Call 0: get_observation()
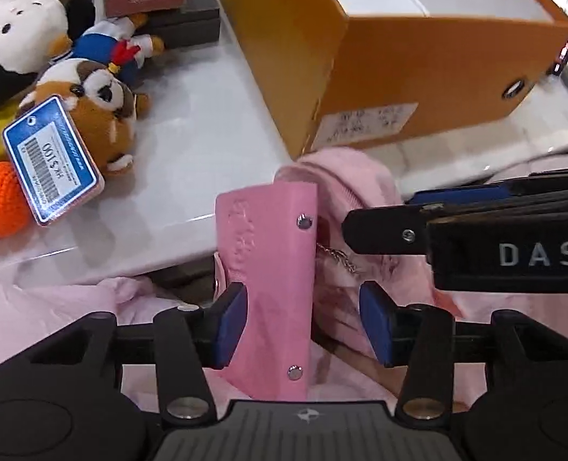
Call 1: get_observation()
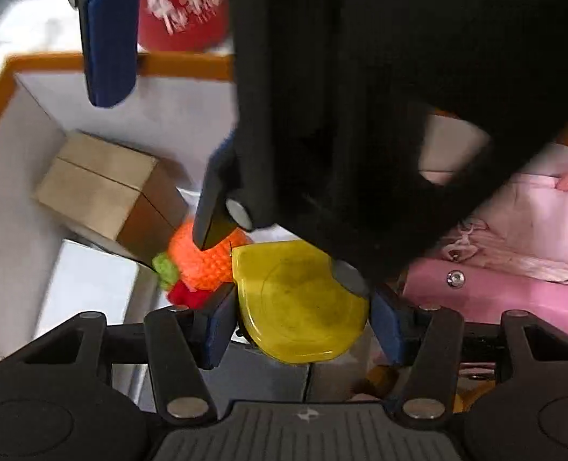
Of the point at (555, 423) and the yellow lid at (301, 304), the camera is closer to the point at (555, 423).
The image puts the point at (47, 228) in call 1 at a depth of 16 cm.
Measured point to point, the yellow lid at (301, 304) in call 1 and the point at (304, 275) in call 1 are 1 cm apart.
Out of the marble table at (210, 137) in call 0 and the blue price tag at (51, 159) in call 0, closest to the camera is the blue price tag.
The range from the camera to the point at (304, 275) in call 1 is 13 cm.
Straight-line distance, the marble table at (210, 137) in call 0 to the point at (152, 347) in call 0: 18 cm.
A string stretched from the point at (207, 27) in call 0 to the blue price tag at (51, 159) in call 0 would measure 16 cm.
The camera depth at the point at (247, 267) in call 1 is 13 cm.
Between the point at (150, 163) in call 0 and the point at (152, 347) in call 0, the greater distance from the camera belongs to the point at (150, 163) in call 0.
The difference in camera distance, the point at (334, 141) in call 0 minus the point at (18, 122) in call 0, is 7 cm.
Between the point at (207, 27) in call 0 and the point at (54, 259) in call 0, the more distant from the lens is the point at (207, 27) in call 0.
